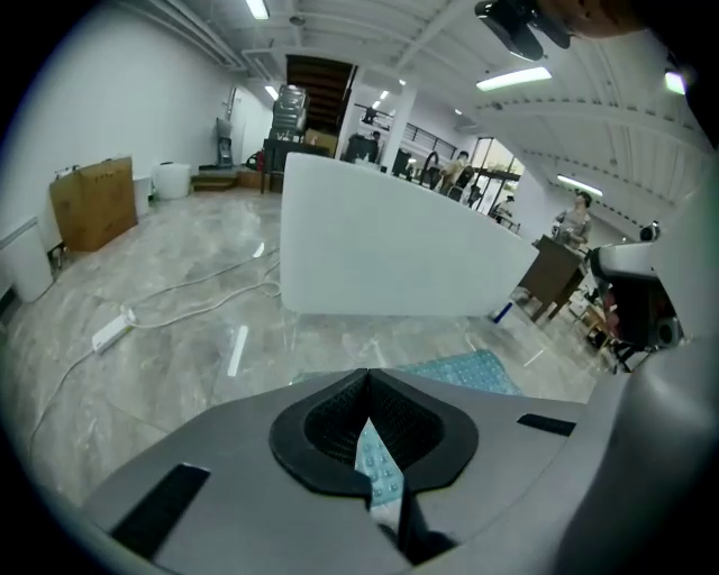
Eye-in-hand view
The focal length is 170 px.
Q1. What's the z-distance of the point at <340, 149> from the camera? Use m. Digits only.
A1. 2.678

Q2. Which one is more in the foreground, the smooth bathtub at pixel <382, 247> or the point at <308, 164>?
A2. point at <308, 164>

Q3. Does the camera see the point at <258, 363> from a shorter distance than the point at <390, 338>? Reply YES or NO.
A3. YES

Q4. depth check: the point at <216, 343> vs the point at <354, 157>, which is farther
A4. point at <354, 157>

Q5. Determine the distance from the smooth bathtub at pixel <382, 247> to the point at <216, 343>. Use m. Digits only.
A5. 0.666

Q6. What's the range from the camera to the point at <247, 304>? Use m. Digits only.
A6. 0.632

